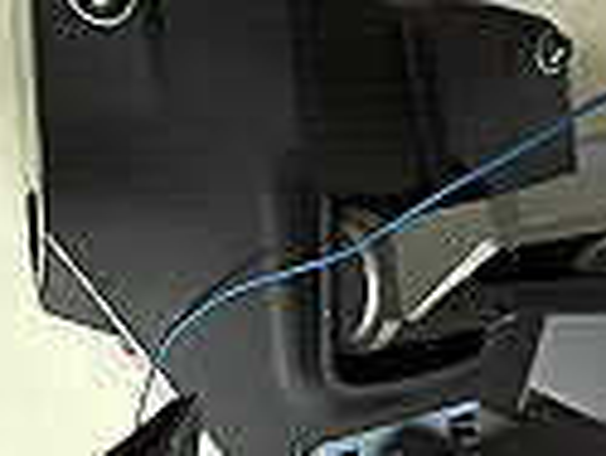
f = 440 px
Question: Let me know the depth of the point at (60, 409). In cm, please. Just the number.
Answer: 62.6

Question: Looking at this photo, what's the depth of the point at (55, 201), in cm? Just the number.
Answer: 33.6

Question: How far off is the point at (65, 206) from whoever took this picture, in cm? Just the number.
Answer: 33.9

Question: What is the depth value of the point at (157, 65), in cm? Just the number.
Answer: 37.4

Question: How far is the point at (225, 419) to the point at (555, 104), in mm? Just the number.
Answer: 567

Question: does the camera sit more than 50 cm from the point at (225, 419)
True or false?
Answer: False.

